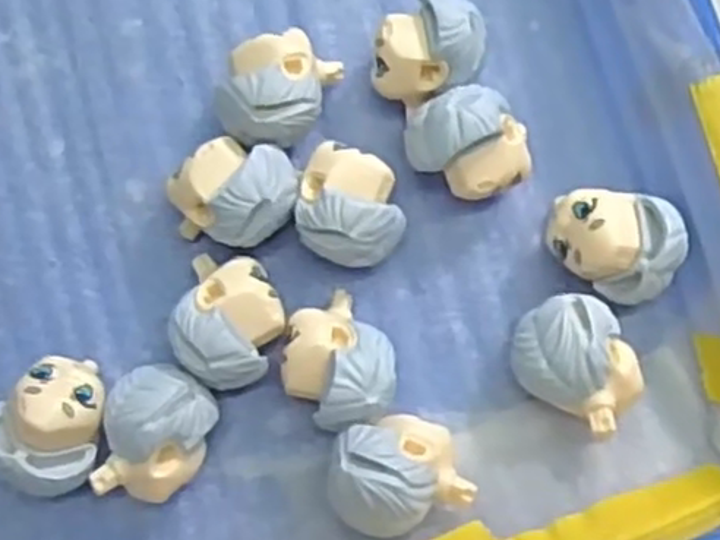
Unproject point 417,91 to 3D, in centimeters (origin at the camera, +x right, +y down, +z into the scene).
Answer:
(1.3, -4.0, 21.3)

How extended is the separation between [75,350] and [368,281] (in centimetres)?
6.9

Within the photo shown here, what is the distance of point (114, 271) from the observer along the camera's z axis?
8.64 inches

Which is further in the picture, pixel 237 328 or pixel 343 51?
pixel 343 51

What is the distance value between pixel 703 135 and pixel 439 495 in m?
0.094

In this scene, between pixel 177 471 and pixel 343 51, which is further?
pixel 343 51

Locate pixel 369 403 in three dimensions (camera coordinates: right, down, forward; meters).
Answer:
(0.002, 0.027, 0.200)

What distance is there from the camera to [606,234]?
205 millimetres

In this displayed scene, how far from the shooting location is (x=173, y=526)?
8.46 inches

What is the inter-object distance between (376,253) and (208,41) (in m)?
0.067

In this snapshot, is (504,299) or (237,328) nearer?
(237,328)

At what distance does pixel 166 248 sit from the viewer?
21.8 centimetres

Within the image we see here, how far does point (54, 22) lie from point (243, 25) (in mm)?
46

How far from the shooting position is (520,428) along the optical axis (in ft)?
0.725

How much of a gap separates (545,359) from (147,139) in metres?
0.103

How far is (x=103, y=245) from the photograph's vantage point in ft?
0.721

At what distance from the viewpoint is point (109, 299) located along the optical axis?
22.0cm

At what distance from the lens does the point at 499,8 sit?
230 millimetres

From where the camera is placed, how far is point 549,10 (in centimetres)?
23.0

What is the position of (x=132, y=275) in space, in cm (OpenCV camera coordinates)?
(-5.3, 0.1, 21.9)

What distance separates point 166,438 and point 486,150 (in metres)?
0.092
